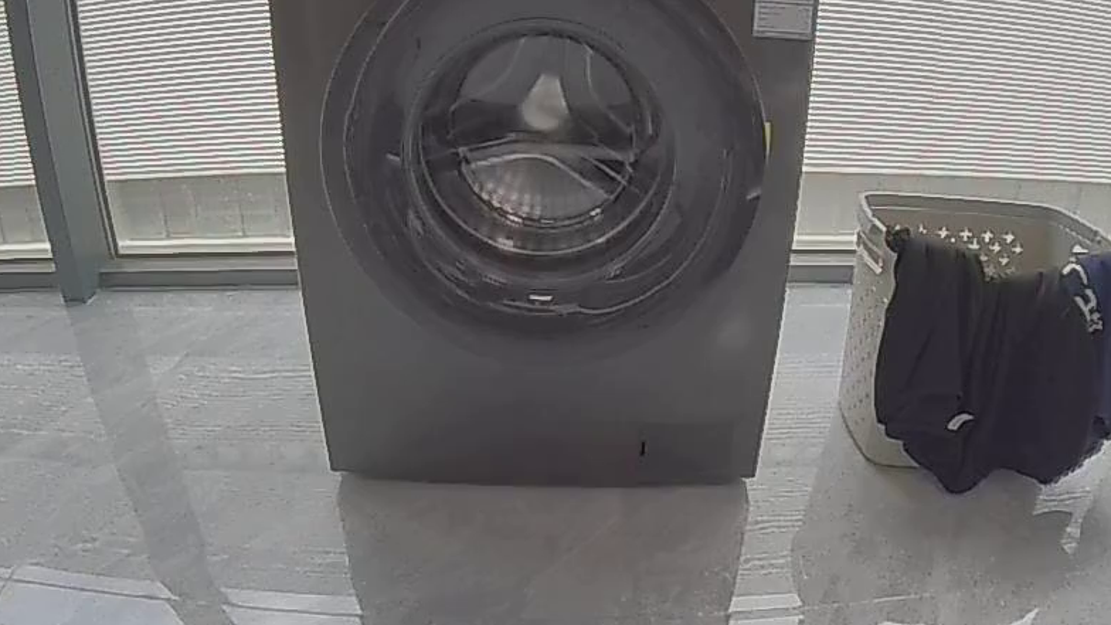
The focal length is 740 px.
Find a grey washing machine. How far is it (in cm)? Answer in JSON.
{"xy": [540, 19], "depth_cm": 74.0}
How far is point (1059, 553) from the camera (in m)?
0.824
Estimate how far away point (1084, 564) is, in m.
0.797
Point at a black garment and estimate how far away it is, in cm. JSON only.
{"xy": [984, 366], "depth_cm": 87.1}
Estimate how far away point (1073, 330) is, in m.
0.826
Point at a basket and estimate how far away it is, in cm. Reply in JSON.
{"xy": [1022, 238], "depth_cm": 107.1}
